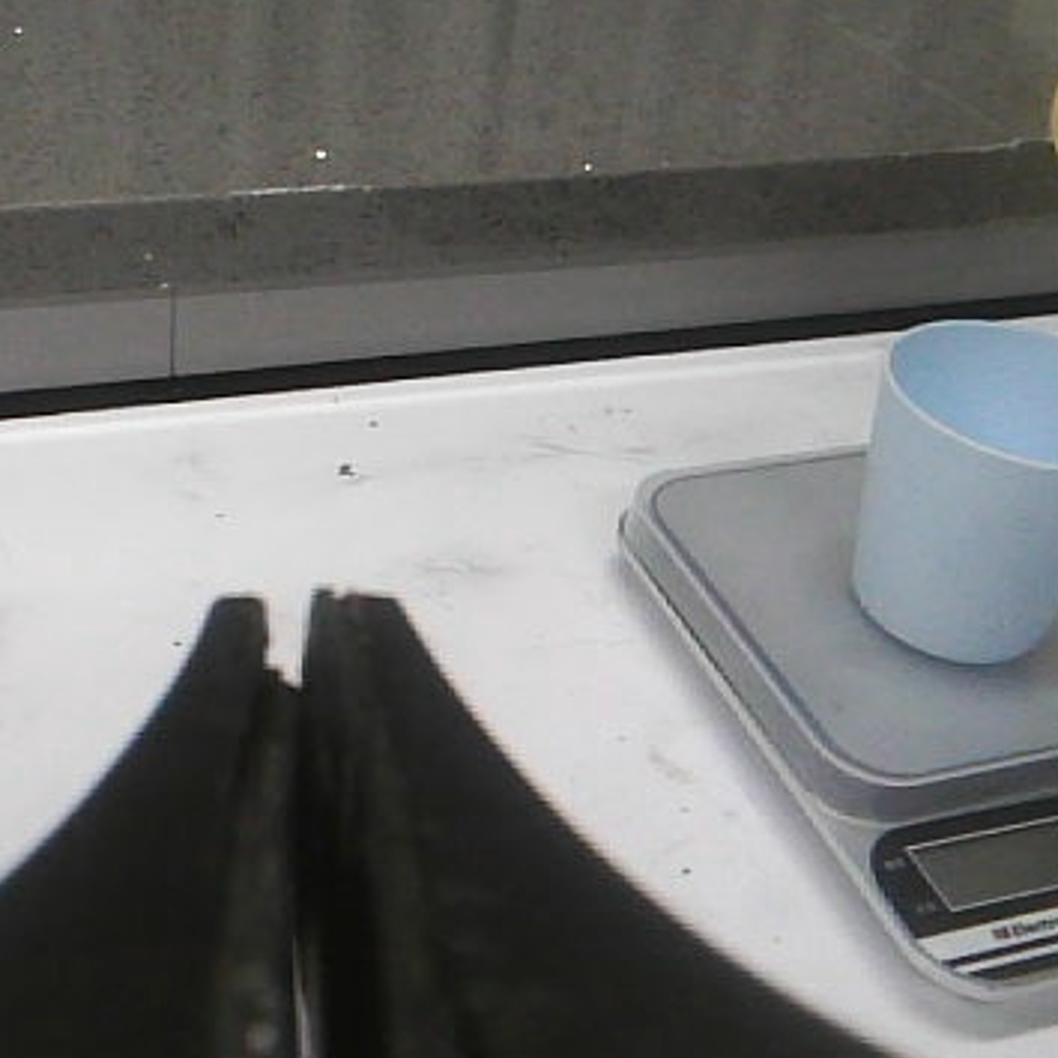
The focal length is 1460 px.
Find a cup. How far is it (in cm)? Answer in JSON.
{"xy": [999, 419], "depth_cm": 44.2}
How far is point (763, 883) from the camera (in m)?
0.415
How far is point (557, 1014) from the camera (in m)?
0.065
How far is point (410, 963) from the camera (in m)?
0.072
